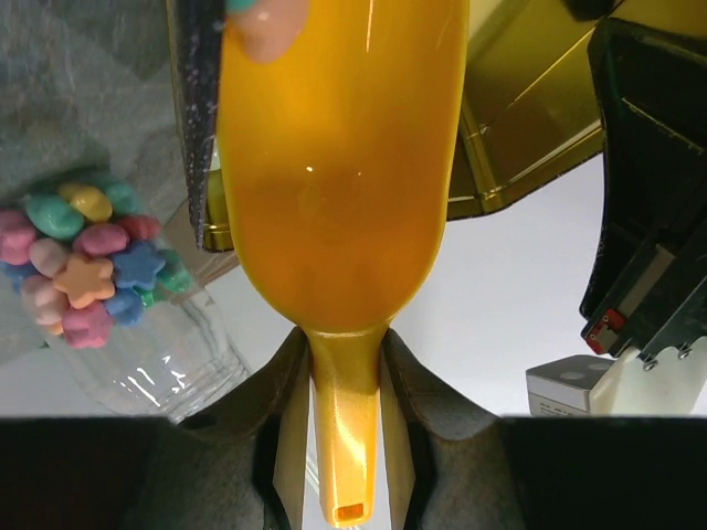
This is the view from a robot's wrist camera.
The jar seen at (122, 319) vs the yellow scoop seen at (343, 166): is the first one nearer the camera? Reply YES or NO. NO
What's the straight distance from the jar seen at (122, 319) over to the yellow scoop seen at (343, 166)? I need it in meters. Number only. 0.150
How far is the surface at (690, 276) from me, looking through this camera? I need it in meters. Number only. 0.132
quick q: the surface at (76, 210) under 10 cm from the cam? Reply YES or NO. NO
